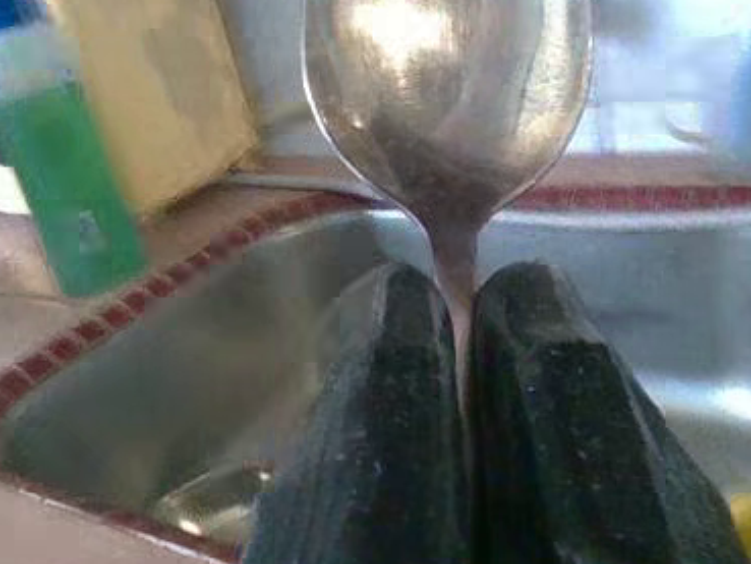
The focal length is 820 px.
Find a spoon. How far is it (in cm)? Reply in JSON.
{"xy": [448, 3], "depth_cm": 11.5}
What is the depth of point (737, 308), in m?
0.469
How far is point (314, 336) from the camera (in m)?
0.625
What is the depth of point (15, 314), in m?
0.532
